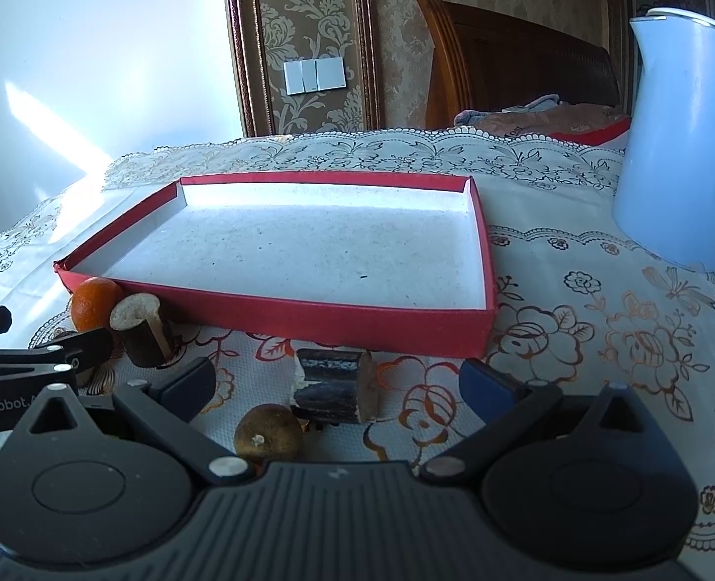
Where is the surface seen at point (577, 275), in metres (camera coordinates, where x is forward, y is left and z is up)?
(0.240, -0.164, 0.009)

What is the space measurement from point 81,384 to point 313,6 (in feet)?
3.18

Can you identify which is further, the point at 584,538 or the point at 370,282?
the point at 370,282

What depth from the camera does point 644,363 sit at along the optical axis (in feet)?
0.55

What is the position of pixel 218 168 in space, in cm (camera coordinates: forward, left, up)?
(49.7, 20.3, 17.8)

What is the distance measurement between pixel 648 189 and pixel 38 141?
3.688 ft

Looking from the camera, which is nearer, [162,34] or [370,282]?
[370,282]

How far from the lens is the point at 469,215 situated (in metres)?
0.31

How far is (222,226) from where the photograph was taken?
13.18 inches

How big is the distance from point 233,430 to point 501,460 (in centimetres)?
13.8

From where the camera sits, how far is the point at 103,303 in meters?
0.18

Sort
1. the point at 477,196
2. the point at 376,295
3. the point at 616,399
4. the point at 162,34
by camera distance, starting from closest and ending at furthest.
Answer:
the point at 616,399 < the point at 376,295 < the point at 477,196 < the point at 162,34

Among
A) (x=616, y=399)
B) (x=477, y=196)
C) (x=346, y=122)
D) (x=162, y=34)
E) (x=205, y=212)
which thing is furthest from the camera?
(x=346, y=122)

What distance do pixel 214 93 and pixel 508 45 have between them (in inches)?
42.94

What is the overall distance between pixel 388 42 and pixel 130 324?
112.0 cm

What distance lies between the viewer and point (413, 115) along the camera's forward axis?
1134mm

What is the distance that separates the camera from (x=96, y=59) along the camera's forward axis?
58.0 cm

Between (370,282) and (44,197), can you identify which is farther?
(44,197)

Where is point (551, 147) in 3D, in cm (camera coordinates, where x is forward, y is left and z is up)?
(48.8, -30.4, 21.6)

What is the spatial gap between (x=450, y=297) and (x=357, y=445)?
4.49 inches

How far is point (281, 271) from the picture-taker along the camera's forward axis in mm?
264

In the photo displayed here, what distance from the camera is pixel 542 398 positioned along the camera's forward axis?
7.9 centimetres

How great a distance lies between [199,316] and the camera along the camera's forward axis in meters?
0.21
